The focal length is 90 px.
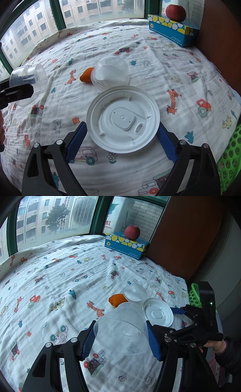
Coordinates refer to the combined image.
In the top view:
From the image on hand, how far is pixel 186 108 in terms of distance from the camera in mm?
123

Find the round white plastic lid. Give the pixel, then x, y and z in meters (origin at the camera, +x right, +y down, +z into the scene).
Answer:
(123,117), at (0.002, 0.028, 0.125)

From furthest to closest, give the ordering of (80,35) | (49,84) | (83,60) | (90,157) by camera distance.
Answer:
(80,35) > (83,60) > (49,84) > (90,157)

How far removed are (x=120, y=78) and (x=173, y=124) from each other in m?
0.108

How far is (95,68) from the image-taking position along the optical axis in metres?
0.150

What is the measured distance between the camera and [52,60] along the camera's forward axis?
0.271m

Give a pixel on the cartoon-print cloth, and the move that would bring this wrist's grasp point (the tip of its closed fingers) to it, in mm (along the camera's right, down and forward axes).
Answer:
(150, 63), offset (65, -113, 63)

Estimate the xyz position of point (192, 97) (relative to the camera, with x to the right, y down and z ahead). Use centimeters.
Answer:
(13.0, 0.0, 13.3)

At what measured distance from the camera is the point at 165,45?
0.245 metres

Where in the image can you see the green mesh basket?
[229,159]

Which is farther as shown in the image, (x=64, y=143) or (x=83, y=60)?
(x=83, y=60)

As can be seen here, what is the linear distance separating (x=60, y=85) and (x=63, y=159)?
184mm

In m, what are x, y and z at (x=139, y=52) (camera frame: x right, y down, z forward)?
(0.046, -0.116, 0.221)

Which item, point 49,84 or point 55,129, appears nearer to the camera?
point 55,129

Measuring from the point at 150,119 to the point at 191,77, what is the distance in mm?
148

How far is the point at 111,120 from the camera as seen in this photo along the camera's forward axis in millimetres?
124

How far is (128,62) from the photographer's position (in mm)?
201

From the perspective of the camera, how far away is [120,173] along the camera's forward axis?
0.280 feet

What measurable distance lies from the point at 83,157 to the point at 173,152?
0.362ft

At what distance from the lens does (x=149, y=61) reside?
0.197 metres
